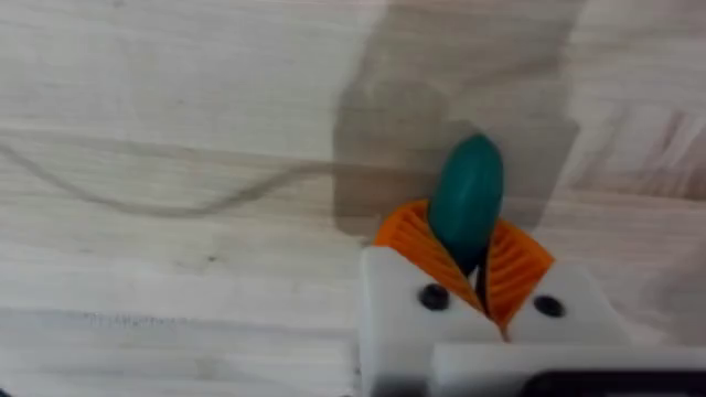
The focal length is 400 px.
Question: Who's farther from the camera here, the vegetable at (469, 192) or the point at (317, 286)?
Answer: I think the point at (317, 286).

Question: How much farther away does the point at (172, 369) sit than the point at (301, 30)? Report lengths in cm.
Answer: 16.6 centimeters behind.

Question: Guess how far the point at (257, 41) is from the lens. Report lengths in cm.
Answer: Close to 14.8 centimeters.

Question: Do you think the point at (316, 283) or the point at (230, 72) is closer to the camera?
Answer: The point at (230, 72) is in front.

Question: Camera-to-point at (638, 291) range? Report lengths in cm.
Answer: Around 25.0 centimeters.

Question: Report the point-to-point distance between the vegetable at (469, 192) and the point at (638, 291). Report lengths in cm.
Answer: They're about 16.0 centimeters apart.

